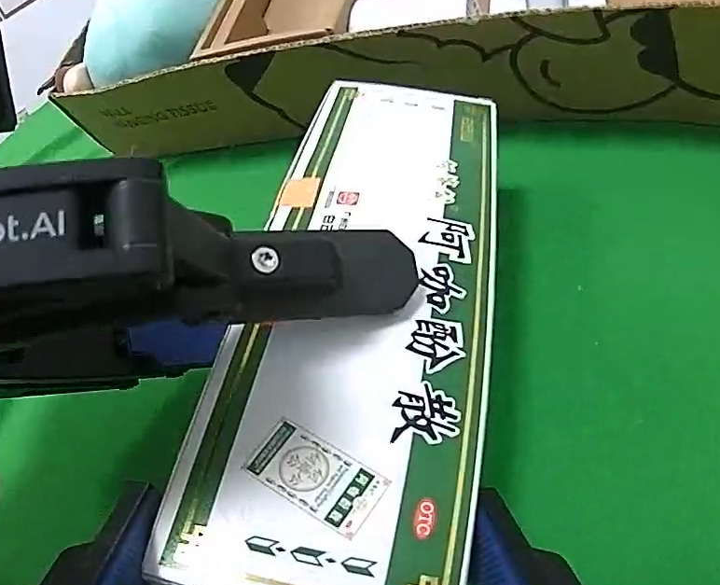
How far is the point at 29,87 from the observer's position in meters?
1.786

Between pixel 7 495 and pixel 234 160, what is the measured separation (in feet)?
0.671

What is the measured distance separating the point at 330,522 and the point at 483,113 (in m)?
0.141

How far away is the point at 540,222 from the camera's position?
0.672 ft

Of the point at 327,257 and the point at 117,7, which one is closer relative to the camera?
the point at 327,257

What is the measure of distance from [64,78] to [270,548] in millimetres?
307

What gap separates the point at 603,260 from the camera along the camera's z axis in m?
0.184

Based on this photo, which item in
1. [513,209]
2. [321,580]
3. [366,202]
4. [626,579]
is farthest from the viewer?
[513,209]

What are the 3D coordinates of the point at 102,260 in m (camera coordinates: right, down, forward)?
(-0.032, -0.004, 0.066)

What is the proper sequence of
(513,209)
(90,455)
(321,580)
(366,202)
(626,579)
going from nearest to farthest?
(321,580) < (626,579) < (366,202) < (90,455) < (513,209)

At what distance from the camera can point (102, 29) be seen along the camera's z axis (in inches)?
10.66

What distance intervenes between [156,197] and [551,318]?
0.444 ft

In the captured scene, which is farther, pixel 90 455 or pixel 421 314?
pixel 90 455

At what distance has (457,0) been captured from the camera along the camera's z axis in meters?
0.231

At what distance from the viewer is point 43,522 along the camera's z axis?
0.172 meters

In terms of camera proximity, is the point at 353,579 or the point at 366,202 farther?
the point at 366,202

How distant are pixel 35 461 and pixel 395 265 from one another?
0.168 m

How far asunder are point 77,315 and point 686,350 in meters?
0.158

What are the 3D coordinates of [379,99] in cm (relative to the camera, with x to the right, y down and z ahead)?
(0.7, -6.4, 18.2)

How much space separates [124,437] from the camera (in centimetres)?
19.0

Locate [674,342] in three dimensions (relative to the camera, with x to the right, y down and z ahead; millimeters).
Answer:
(95, 13, 154)

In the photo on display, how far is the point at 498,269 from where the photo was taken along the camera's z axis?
19.4 cm

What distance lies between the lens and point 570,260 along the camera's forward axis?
0.188 meters
